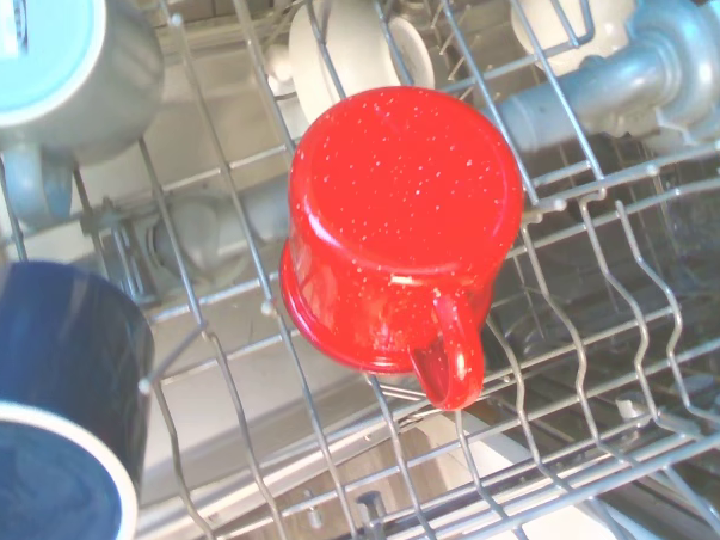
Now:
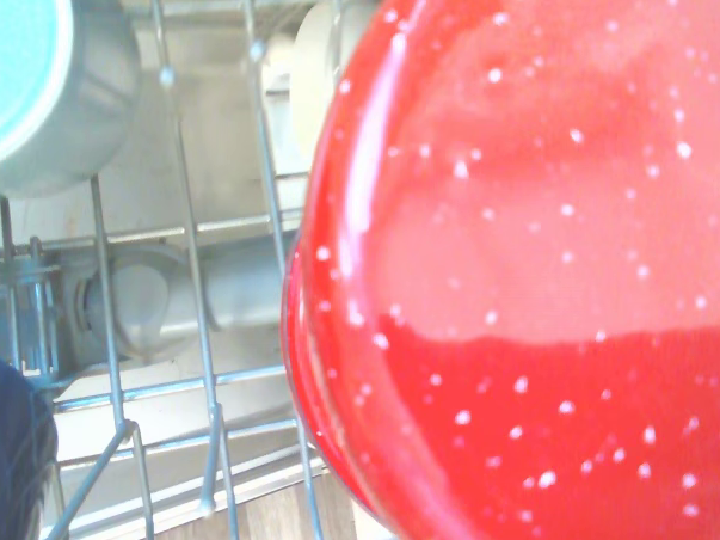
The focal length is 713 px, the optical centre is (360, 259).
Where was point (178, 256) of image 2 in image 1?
[220, 195]
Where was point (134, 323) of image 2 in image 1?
[195, 247]
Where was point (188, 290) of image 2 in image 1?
[233, 216]
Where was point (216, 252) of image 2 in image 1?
[250, 187]
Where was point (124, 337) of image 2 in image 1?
[190, 260]
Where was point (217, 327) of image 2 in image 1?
[262, 242]
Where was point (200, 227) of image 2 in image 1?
[231, 165]
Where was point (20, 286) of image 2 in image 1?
[102, 235]
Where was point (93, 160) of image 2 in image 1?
[139, 116]
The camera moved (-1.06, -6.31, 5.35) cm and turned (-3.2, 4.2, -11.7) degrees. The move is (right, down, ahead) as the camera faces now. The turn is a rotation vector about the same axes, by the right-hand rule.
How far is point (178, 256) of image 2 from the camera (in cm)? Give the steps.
In image 1: (220, 195)
Lens distortion: small
Without the rotation = (220, 195) rotated by (3.2, -4.2, 11.7) degrees = (184, 120)
Parallax in y = 120 - 256 = -136 px
Pixels from centre = 120 - 259 = -139 px
Depth = (focal length * move down - pixels from centre * move ahead) / parallax = (713 * (-6.31) - (-139) * 5.35) / (-136) = (-4499.03 - (-743.65)) / (-136) = -3755.38 / (-136) = 27.6 cm
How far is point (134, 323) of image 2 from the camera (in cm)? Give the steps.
In image 1: (195, 247)
Lens distortion: small
Without the rotation = (195, 247) rotated by (3.2, -4.2, 11.7) degrees = (149, 167)
Parallax in y = 167 - 323 = -156 px
Pixels from centre = 167 - 259 = -92 px
Depth = (focal length * move down - pixels from centre * move ahead) / parallax = (713 * (-6.31) - (-92) * 5.35) / (-156) = (-4499.03 - (-492.2)) / (-156) = -4006.83 / (-156) = 25.7 cm
